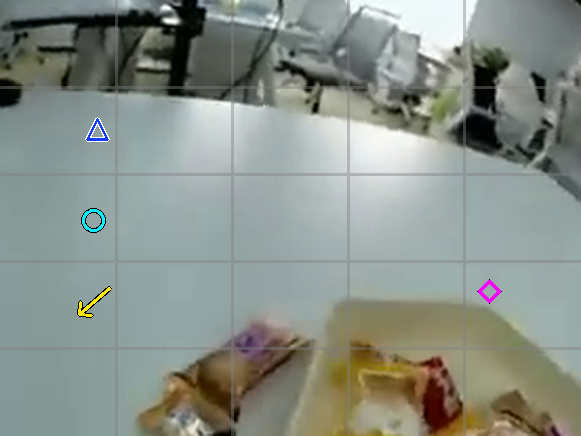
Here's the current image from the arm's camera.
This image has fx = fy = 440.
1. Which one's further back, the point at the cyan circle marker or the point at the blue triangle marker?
point at the blue triangle marker
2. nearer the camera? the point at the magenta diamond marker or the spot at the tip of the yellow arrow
spot at the tip of the yellow arrow
